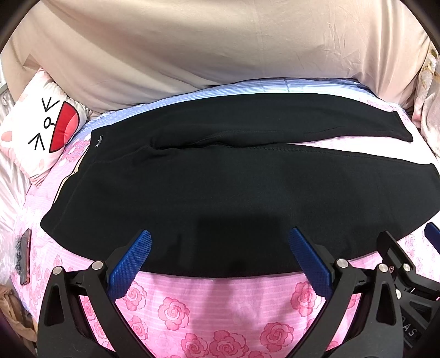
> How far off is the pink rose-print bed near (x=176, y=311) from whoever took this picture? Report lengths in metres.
Close to 0.133 metres.
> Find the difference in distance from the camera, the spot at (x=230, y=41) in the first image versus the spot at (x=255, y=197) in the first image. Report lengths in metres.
Close to 0.065 metres.
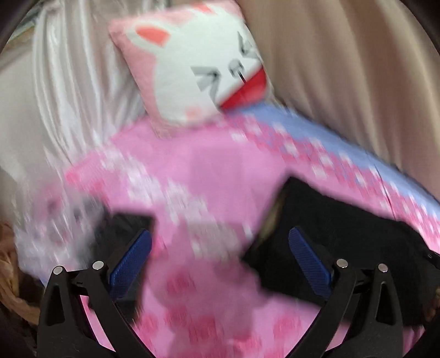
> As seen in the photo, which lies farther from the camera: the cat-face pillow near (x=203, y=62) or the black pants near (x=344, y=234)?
It would be the cat-face pillow.
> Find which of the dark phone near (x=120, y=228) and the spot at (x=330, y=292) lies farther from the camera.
The dark phone near (x=120, y=228) is further away.
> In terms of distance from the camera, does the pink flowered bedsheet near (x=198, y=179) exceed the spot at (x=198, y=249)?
yes
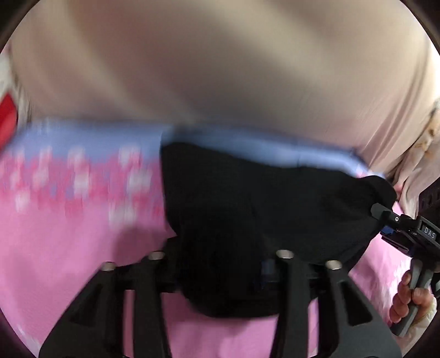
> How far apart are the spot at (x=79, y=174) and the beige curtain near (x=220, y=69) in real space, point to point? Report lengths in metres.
The distance is about 0.247 metres.
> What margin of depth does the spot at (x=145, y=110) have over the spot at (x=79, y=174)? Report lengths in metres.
The gap is 0.065 metres.
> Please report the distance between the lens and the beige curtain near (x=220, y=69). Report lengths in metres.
The depth is 0.182 metres.
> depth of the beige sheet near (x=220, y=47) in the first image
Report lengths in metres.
I'd say 0.279 metres.
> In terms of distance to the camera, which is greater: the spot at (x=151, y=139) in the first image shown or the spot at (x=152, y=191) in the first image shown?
Probably the spot at (x=151, y=139) in the first image shown.
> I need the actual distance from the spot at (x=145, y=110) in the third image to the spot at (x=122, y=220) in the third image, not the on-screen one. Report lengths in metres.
It's about 0.189 metres.
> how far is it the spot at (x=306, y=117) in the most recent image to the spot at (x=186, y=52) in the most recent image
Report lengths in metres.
It comes to 0.221 metres.
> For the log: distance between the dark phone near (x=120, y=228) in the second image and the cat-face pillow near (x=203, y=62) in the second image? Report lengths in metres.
It comes to 0.351 metres.
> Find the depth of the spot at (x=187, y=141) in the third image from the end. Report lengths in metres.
About 0.259 metres from the camera.
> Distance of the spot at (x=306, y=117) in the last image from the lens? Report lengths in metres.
About 0.257 metres from the camera.
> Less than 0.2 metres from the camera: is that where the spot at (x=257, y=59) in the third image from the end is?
no
